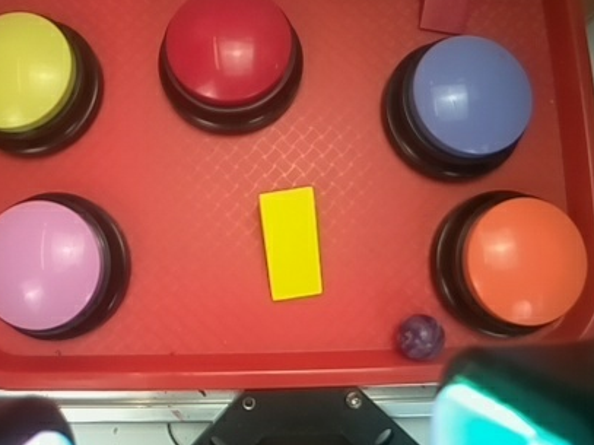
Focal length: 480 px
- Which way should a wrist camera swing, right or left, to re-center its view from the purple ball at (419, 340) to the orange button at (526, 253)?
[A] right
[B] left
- A
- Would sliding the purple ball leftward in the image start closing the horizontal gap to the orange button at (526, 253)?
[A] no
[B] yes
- A
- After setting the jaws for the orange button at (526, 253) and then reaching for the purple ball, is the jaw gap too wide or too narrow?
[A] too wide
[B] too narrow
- A
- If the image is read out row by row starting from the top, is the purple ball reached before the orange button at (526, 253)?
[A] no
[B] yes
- A
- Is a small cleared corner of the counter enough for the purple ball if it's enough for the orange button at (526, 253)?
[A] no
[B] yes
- B
